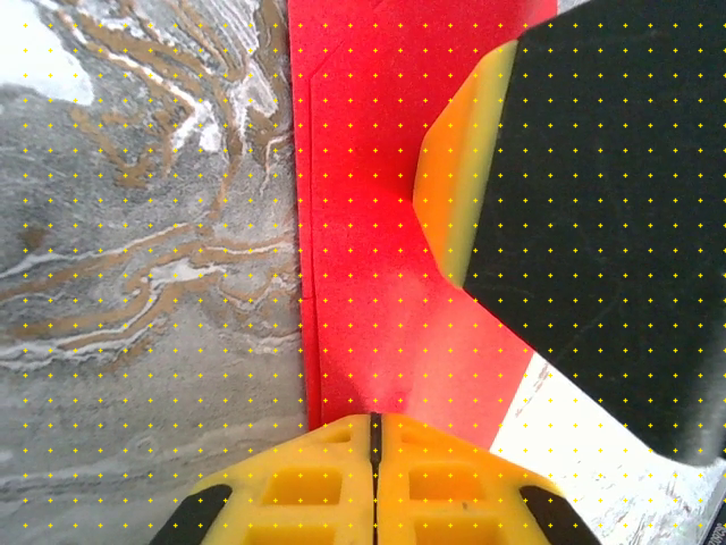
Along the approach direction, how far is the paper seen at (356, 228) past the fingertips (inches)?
0.6 in
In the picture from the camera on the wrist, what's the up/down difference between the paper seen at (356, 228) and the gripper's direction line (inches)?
up 1.6 in
